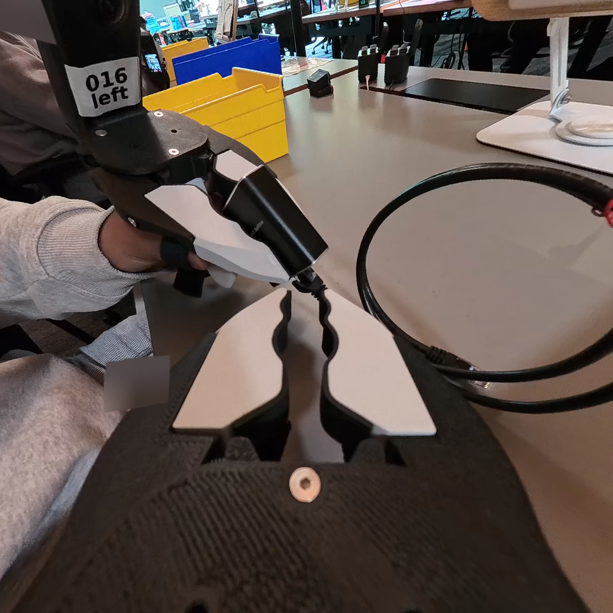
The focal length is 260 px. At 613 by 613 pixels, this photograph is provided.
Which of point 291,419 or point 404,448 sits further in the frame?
point 291,419

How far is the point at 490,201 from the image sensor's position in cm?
27.9

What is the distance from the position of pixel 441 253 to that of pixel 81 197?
113.9 cm

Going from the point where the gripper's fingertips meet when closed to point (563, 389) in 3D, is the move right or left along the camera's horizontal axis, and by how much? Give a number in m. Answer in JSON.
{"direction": "right", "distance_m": 0.157}

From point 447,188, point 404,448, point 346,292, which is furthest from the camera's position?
point 447,188

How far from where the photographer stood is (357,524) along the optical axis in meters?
0.045

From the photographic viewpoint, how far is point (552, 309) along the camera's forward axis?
0.624 ft

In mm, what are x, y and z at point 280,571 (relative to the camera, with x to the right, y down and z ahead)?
(-4, 41, 40)

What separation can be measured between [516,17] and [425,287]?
311 millimetres

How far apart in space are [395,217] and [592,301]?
0.583 ft

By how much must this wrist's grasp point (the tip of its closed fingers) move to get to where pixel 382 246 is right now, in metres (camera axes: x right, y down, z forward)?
(0.079, -0.055, 0.119)

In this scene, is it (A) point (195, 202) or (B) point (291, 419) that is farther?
(B) point (291, 419)

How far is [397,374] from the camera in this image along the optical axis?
81 mm

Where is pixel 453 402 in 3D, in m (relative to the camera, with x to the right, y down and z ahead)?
(0.041, 0.027, 0.072)

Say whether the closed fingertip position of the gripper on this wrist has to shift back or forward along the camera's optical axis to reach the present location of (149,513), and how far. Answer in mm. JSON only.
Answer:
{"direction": "back", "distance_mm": 100}

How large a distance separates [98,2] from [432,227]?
0.279 meters

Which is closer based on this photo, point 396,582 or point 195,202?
point 396,582

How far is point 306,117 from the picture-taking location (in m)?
0.562

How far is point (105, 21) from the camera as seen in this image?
0.123m

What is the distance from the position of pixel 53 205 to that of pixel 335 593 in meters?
0.319

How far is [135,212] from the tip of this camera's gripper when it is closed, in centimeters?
10.2

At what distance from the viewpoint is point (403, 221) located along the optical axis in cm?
28.4

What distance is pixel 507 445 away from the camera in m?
0.144

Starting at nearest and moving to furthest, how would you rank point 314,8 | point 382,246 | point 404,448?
point 404,448, point 382,246, point 314,8

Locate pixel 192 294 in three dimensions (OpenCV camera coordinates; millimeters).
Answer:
(-94, -10, 213)

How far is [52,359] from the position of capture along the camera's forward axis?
28.6 cm

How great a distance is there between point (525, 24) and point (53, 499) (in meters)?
2.279
